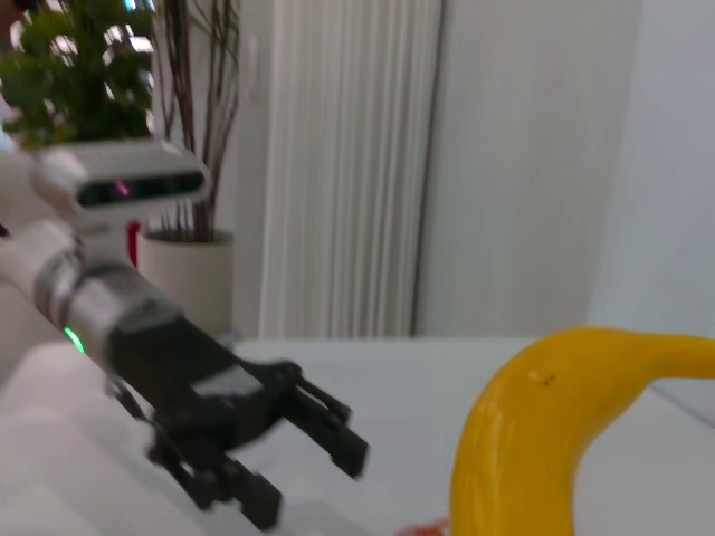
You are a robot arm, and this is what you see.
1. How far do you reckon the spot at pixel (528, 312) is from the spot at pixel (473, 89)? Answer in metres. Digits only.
0.550
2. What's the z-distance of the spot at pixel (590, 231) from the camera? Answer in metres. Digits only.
1.037
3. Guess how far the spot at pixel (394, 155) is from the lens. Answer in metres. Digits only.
1.742
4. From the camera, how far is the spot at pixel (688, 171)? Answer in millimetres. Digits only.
657
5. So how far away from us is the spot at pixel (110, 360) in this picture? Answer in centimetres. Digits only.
37.0
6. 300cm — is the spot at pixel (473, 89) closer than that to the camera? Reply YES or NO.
YES
